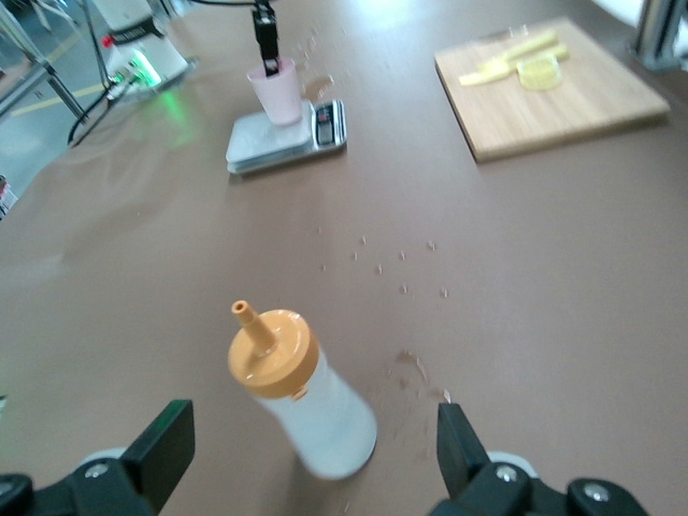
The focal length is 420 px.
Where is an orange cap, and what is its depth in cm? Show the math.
Location: (275, 348)
Endpoints: (230, 347), (319, 355)
Size in pixels = sqrt((319 - 230)^2 + (355 - 347)^2) = 89 px
Actual size: about 5.4 cm
Depth = focal length * actual size / size in pixels = 420 * 5.4 / 89 = 25.5 cm
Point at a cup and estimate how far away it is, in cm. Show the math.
Location: (277, 91)
Endpoints: (272, 75), (288, 124)
Size in pixels = sqrt((288 - 272)^2 + (124 - 75)^2) = 52 px
Actual size: about 8.4 cm
Depth = focal length * actual size / size in pixels = 420 * 8.4 / 52 = 67.8 cm
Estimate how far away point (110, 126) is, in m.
1.009
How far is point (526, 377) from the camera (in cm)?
35.5
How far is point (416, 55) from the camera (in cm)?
83.3
